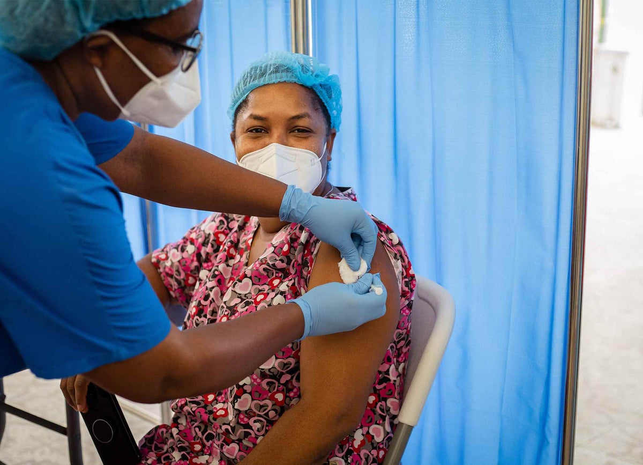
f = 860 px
(1) Ignore everything else; how wide is the white n95 mask at (157,93)? I need it in centimetres. Roughly is fine. Say it as you would aloud.
Solution: Nine centimetres.
(2) What size is the white n95 mask at (157,93) along its longest edge? I need it in centimetres. Roughly is fine. Say it as you would aloud.
Solution: Fifteen centimetres.
(3) which is deeper the mask ear loop at (133,59) or the blue latex glove at (333,223)
Solution: The blue latex glove.
(4) Measure the straight-line distance from the mask ear loop at (133,59) to the blue hair net at (290,73). I need it in centimetres. Roughly is fine. Say it as you would aloud.
Solution: Fifty-six centimetres.
(5) farther from camera: the blue hair net at (290,73) or the eyeglasses?
Solution: The blue hair net.
